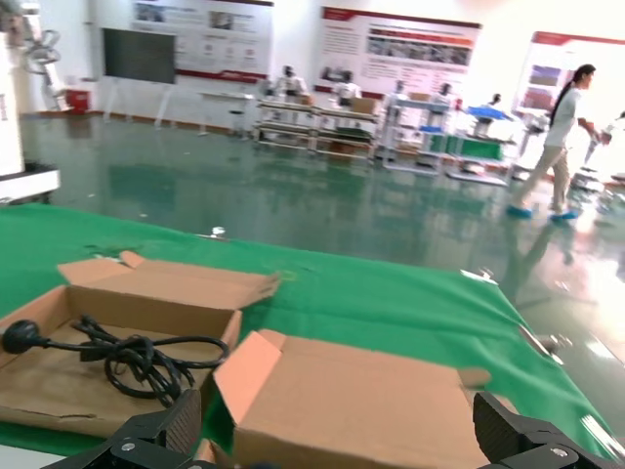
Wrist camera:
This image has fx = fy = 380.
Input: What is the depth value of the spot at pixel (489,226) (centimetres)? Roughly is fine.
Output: 390 cm.
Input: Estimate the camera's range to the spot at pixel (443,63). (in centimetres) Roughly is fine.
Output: 570 cm.
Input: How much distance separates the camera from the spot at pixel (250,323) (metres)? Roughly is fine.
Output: 0.56 m.
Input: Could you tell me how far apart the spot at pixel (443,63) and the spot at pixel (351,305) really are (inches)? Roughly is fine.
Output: 238 in.
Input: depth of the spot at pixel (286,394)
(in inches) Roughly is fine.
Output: 15 in.
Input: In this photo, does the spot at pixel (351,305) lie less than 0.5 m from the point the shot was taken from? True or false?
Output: False.
